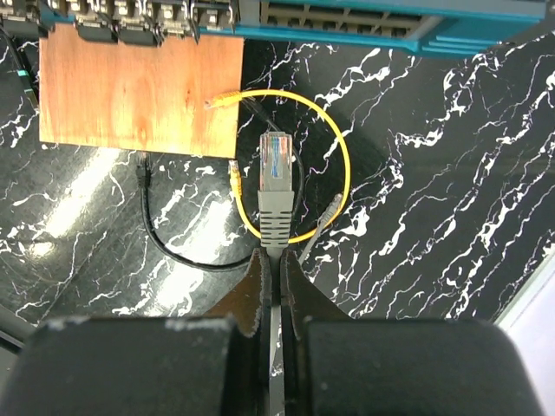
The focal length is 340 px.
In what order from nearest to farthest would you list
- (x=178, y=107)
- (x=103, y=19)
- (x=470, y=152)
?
(x=103, y=19) → (x=178, y=107) → (x=470, y=152)

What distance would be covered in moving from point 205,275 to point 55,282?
0.606 feet

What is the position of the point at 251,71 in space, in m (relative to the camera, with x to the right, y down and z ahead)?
(-0.035, -0.169, 0.408)

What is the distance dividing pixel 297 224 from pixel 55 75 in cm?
32.7

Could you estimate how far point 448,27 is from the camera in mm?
117

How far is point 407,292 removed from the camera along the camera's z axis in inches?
18.54

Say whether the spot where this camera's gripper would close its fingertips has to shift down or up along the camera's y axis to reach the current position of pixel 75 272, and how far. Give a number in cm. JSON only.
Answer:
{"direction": "down", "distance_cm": 5.7}

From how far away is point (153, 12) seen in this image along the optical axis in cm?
10.9

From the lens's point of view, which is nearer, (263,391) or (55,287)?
(263,391)

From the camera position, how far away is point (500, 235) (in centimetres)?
47.4

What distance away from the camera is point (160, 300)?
43.6cm

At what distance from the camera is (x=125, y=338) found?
0.033m

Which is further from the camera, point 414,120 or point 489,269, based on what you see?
point 489,269

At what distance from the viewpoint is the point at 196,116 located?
39.7 cm

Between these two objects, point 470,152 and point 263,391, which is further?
point 470,152

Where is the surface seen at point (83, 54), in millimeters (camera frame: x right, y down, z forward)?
(-220, -176, 375)

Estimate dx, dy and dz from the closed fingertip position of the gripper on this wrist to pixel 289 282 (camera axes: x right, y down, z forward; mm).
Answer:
(4, 2, -47)

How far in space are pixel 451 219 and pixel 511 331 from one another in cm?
20.4

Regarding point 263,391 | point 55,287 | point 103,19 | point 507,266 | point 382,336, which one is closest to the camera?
point 382,336

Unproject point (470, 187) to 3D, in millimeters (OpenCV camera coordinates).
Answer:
(258, -33, 460)

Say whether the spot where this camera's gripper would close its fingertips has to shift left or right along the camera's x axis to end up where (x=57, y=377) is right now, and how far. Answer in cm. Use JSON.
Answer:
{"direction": "left", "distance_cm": 1.9}

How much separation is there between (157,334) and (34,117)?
46.6cm

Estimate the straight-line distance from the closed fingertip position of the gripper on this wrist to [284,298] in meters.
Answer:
0.058

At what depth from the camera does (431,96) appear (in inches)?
17.19

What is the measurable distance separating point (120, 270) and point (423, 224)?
0.401 meters

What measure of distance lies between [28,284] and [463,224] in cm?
57.2

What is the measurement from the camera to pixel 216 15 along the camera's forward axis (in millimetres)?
110
